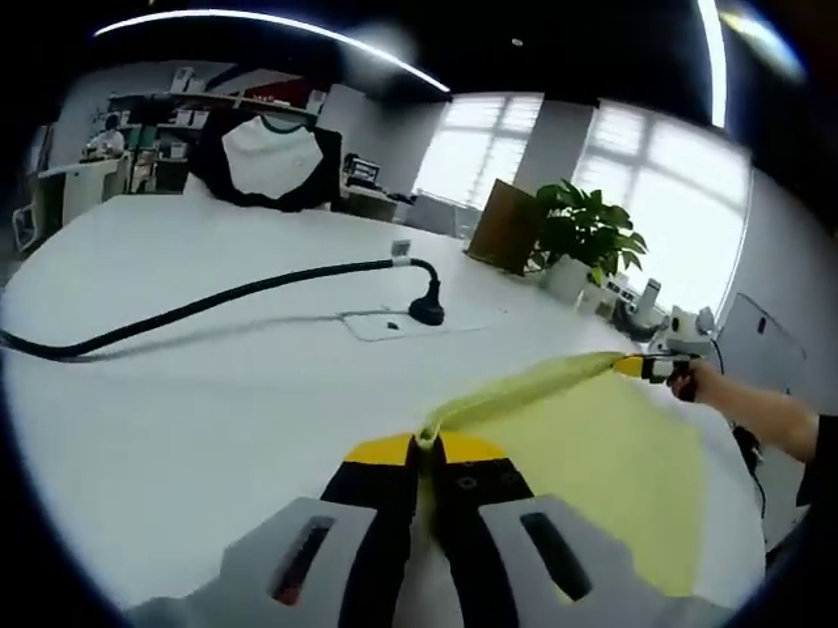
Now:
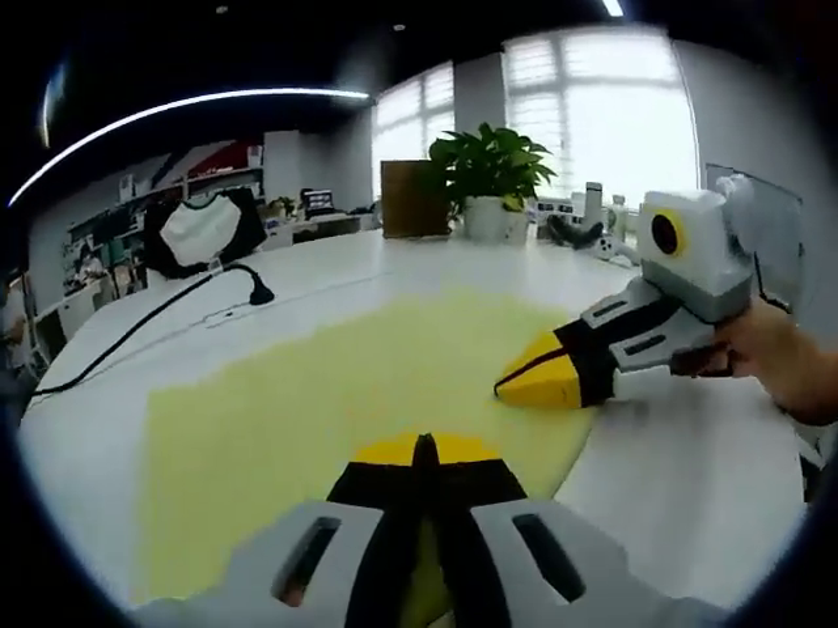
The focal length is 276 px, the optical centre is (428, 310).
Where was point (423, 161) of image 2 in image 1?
[530, 197]
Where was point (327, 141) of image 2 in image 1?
[389, 117]
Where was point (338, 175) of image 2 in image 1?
[389, 155]
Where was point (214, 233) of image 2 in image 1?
[287, 167]
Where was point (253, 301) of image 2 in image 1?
[416, 314]
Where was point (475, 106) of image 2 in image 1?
[550, 146]
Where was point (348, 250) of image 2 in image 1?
[448, 260]
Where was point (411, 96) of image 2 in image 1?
[490, 109]
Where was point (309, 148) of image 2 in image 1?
[370, 116]
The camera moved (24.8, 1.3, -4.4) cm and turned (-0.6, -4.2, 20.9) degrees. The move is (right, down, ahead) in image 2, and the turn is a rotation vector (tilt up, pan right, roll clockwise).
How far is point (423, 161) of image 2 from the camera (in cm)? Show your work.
Match in image 1: (530, 197)
Lens distortion: too large to triangulate
Depth by eye ≈ 77.4 cm
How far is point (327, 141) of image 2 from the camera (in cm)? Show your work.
Match in image 1: (389, 117)
Lens distortion: too large to triangulate
Depth by eye ≈ 442.5 cm
